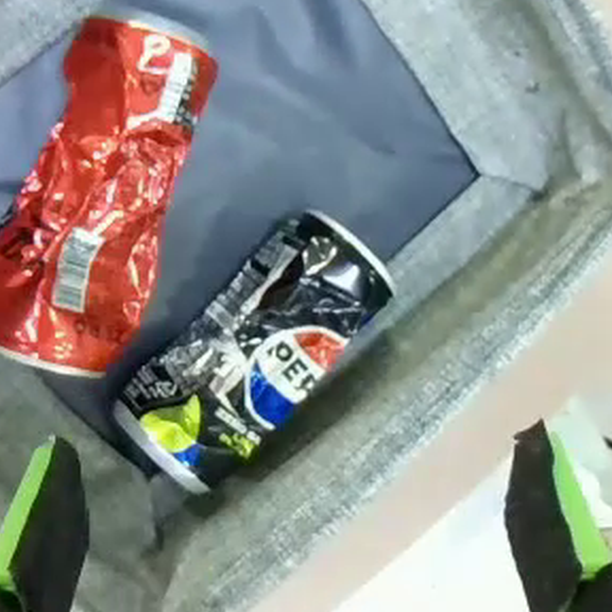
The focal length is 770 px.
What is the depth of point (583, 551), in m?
0.099
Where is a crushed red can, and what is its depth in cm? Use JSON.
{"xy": [69, 275], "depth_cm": 25.7}
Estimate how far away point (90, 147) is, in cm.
25.5
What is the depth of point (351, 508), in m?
0.262
